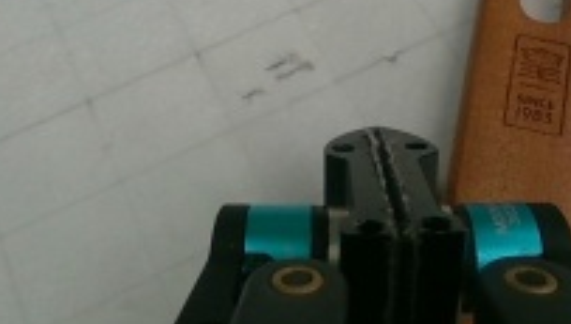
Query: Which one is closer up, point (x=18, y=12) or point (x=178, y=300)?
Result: Point (x=178, y=300)
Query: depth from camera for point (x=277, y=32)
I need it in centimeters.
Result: 12.9 centimeters
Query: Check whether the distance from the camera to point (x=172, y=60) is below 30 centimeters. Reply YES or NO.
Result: YES
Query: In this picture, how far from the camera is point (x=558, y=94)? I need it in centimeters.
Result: 10.9 centimeters
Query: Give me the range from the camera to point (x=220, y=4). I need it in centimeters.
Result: 13.3 centimeters
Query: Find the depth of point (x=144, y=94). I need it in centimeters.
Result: 12.6 centimeters
